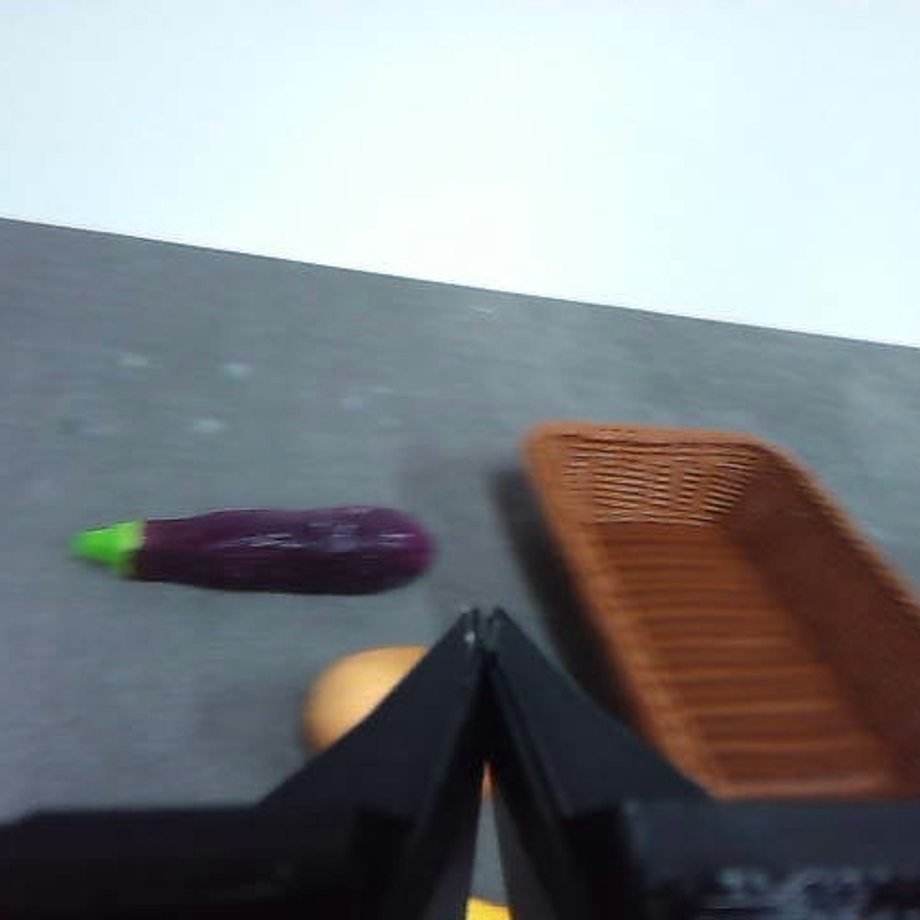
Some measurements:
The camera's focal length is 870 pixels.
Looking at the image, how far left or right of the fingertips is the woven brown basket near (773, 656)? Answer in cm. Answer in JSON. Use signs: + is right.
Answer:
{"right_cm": 16.3}
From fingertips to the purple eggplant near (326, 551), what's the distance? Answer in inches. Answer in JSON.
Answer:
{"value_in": 12.0}
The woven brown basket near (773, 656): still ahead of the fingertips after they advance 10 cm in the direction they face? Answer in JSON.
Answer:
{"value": true}
